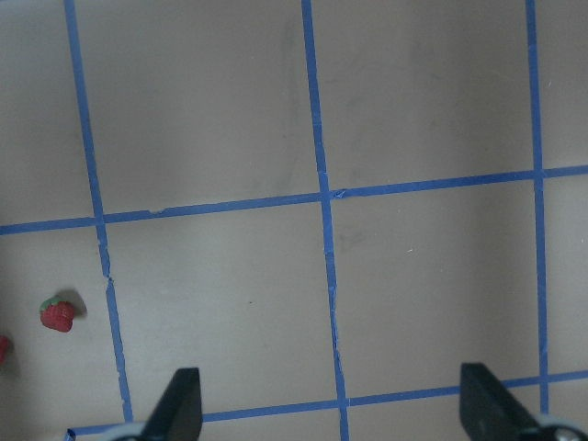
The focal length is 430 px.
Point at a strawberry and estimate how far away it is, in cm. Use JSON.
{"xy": [58, 312], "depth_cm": 43.7}
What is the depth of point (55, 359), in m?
0.47
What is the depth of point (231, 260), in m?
0.47
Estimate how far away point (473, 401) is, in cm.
13.5
